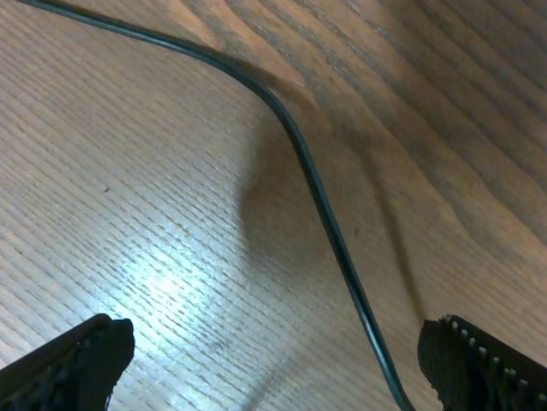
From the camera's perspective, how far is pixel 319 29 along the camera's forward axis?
159mm

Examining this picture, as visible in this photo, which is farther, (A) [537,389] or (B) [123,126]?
(B) [123,126]

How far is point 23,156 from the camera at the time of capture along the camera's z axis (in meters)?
0.168

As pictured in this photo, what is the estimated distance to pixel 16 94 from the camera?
165 mm

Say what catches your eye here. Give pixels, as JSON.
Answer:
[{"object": "black strand", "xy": [316, 187]}]

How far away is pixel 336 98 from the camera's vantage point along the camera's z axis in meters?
0.161

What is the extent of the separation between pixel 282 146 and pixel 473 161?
0.085 metres

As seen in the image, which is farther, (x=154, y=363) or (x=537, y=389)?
(x=154, y=363)

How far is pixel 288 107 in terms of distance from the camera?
16.2 cm

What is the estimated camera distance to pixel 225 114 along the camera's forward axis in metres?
0.163

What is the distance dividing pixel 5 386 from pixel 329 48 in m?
0.155

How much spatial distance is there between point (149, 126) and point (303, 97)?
69mm

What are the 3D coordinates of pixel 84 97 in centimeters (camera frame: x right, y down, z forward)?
(-8.4, -4.8, 16.4)

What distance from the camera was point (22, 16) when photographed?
162mm

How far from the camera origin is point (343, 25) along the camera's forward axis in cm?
15.8

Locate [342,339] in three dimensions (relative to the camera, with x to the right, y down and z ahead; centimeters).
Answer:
(3.2, 6.2, 17.1)

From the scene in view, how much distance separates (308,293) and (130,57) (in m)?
0.131
